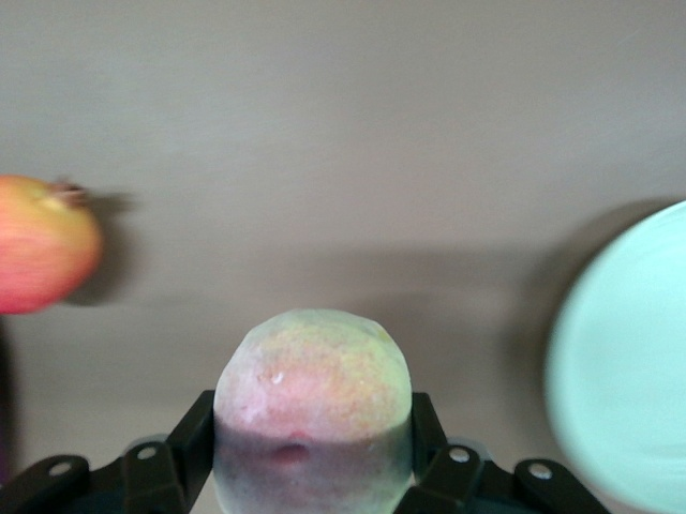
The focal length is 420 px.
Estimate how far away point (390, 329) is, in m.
0.292
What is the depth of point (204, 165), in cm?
27.3
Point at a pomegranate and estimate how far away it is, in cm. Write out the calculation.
Pixel: (43, 257)
Edge pixels: (51, 182), (51, 303)
Size in pixels = 303 − 182 = 121 px
Physical size ≈ 7.0 cm
Distance = focal length × physical size ÷ size in pixels = 420 × 7.0 ÷ 121 = 24.3 cm
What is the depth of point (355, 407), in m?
0.126
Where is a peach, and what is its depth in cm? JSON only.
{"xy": [312, 402], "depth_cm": 12.5}
